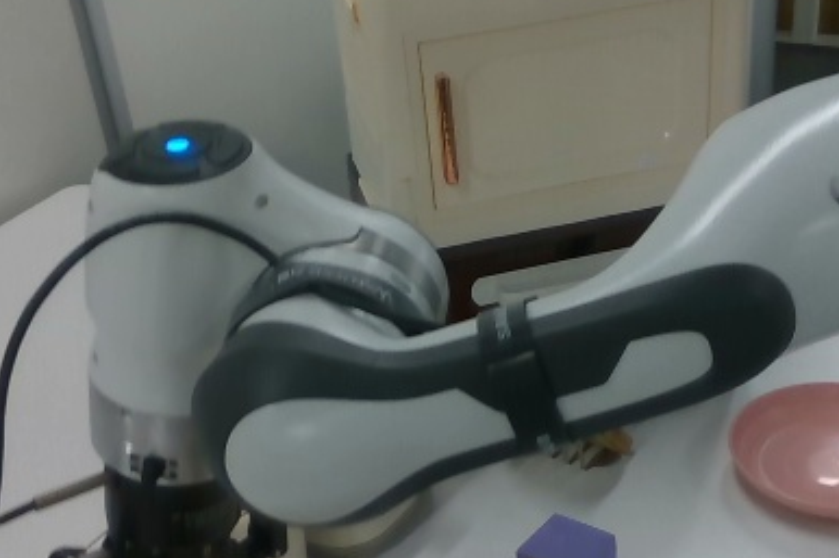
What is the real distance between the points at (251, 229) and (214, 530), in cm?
19.7
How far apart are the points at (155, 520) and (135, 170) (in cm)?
20.6
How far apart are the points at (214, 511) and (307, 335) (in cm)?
20.0
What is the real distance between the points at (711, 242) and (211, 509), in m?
0.326
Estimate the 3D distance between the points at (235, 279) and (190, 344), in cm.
3.9
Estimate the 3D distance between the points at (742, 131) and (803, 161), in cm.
3.6
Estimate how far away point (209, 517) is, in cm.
71.9
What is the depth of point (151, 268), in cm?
60.5
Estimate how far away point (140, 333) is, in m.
0.626
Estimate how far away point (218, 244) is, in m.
0.607
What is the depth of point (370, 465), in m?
0.551
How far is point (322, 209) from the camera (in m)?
0.622
